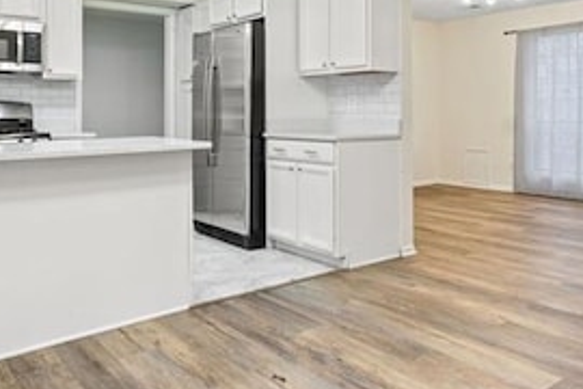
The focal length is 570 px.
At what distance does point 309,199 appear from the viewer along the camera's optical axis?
412cm

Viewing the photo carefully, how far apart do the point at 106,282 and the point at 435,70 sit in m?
6.52

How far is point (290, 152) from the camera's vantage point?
4.28m

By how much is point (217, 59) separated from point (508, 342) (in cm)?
327

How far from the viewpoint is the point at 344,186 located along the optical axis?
3920 mm

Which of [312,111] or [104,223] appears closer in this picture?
[104,223]

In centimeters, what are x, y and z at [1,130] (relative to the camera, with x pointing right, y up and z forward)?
(-242, 59, 506)

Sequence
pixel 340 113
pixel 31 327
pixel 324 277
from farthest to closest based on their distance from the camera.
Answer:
pixel 340 113 → pixel 324 277 → pixel 31 327

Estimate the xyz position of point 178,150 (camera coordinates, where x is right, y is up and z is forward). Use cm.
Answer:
(-57, 26, 304)

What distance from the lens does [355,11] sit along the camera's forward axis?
400cm

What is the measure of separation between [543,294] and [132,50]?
5918 millimetres

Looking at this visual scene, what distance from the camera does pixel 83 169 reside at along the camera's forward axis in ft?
9.57

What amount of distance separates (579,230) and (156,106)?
536 cm

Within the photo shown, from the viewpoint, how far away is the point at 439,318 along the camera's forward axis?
3.03 meters

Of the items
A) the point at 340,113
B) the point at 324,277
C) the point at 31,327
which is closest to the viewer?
the point at 31,327

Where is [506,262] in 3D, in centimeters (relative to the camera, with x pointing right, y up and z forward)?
(154, -46, 406)

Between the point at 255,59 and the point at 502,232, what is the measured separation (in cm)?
264

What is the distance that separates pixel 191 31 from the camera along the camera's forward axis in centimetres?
582

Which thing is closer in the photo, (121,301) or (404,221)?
(121,301)

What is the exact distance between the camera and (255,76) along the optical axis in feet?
14.8

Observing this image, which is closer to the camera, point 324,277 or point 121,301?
point 121,301

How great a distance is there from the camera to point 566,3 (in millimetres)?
6552

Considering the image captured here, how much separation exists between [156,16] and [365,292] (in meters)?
4.50
